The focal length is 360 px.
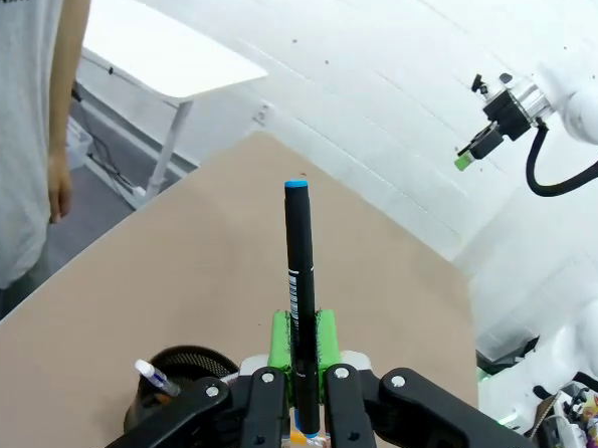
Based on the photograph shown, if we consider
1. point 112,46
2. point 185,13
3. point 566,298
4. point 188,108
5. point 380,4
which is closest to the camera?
point 112,46

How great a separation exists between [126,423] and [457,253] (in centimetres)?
187.2

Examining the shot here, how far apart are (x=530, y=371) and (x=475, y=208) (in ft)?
3.863

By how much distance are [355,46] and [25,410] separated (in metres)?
1.656

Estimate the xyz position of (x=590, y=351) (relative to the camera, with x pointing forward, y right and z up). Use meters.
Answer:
(0.521, 0.578, -0.244)

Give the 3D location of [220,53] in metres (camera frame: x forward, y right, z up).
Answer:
(1.054, -0.246, 0.543)

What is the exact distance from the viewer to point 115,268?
35.6 cm

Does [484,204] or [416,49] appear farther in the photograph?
[484,204]

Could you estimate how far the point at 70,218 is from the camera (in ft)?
4.525

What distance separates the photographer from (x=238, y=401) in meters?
0.099

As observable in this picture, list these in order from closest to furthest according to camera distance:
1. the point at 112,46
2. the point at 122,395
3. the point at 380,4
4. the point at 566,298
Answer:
the point at 122,395
the point at 112,46
the point at 380,4
the point at 566,298

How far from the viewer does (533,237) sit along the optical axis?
1.636 m

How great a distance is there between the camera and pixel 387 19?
1380 mm

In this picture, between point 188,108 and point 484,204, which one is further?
point 484,204

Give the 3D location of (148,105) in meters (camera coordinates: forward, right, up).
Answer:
(1.925, -0.873, 0.694)

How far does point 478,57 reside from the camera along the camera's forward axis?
1.344m

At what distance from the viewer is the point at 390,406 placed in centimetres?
9.5

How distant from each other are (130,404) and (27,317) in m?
0.126

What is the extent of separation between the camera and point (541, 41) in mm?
1213

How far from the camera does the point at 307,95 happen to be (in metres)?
1.665

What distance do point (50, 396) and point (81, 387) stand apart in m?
0.031

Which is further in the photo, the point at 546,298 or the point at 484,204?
the point at 546,298

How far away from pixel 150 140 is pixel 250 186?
1.696 meters
